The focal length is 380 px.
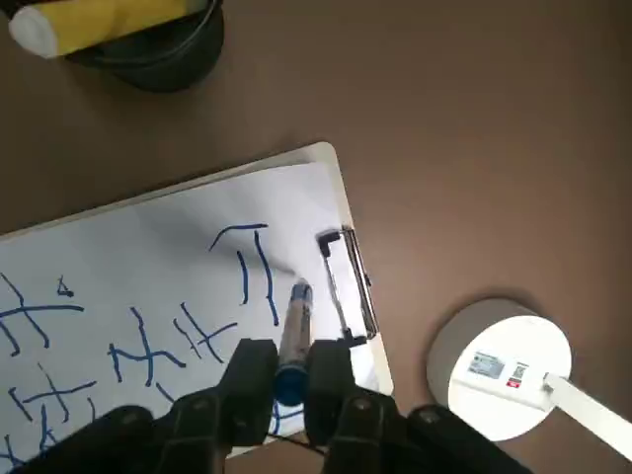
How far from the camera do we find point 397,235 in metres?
0.30

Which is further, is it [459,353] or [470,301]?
[470,301]

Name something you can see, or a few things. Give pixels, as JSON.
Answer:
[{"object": "blue pen", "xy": [292, 335]}]

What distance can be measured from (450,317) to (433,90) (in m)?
0.18

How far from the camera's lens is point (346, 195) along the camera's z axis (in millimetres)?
282

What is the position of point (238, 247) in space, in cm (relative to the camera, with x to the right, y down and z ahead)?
(-5.7, 0.4, 27.1)

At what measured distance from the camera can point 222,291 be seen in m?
0.28

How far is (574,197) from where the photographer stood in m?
0.33

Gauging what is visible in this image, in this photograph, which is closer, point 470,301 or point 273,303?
point 273,303

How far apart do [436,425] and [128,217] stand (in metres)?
0.23

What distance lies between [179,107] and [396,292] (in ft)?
0.69

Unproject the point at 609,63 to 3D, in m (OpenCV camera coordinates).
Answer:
(0.234, -0.143, 0.305)

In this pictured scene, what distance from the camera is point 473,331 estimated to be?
0.30 m

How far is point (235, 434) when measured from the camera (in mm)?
110

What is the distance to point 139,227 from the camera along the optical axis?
0.25 metres

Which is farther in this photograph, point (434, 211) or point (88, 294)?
point (434, 211)

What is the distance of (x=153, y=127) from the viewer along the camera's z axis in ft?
0.80

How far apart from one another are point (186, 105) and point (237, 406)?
0.20 meters
